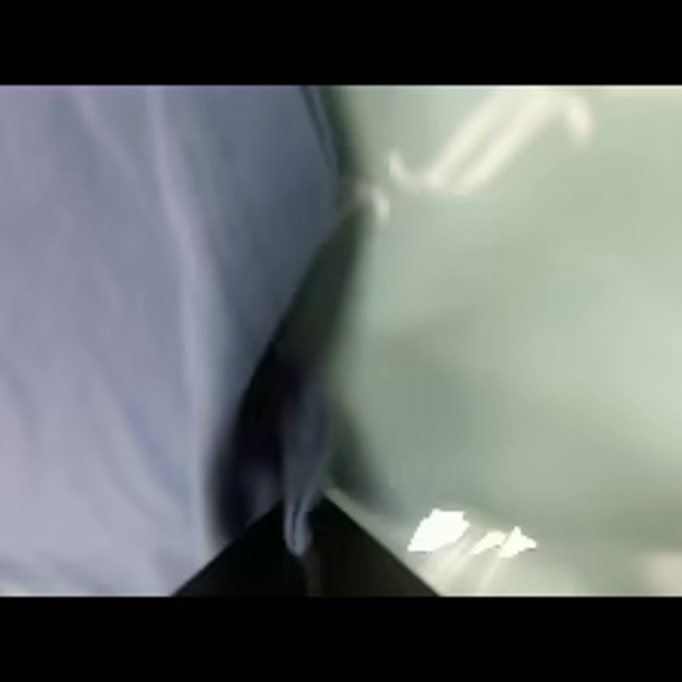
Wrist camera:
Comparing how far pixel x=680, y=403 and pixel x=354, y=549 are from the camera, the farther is pixel x=354, y=549.
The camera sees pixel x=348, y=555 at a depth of 15 cm.
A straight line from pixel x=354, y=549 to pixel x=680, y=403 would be 7 cm long.
